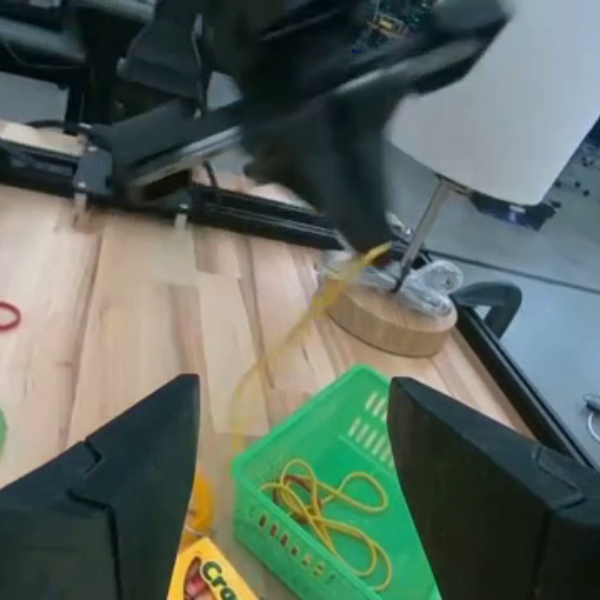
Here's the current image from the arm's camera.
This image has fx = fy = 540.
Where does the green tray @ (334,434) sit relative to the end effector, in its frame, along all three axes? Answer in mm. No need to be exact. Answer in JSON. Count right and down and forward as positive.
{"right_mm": 44, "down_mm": 164, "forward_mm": 229}

